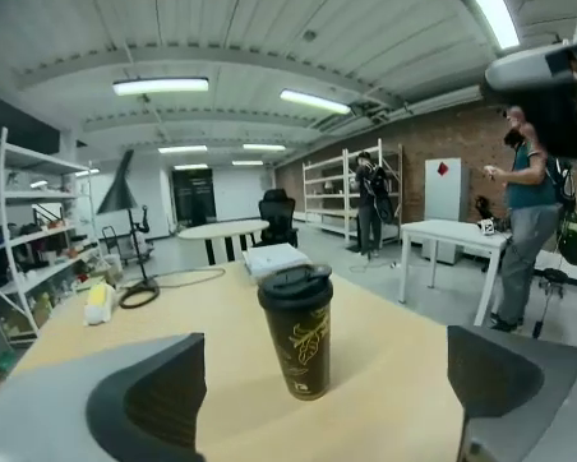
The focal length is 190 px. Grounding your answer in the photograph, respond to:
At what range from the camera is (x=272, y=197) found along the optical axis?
8.209ft

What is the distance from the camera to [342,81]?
2266 millimetres

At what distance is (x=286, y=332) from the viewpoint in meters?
0.177

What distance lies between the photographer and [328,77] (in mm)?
2190

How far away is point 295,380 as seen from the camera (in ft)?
0.648

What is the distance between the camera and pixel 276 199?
2.482m

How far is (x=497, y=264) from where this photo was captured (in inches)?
27.09

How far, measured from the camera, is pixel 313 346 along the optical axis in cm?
18.1

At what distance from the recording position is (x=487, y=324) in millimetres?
942
